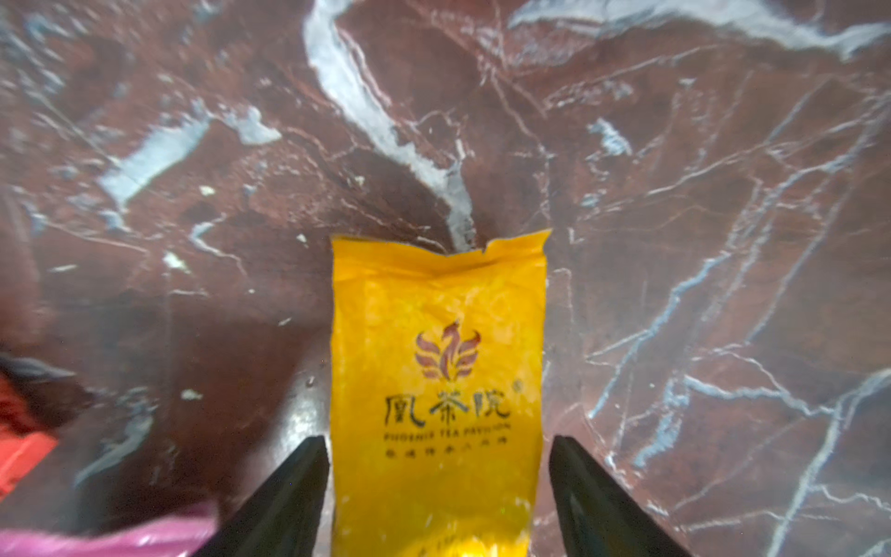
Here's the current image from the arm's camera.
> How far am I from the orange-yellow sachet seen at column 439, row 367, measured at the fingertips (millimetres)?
37 millimetres
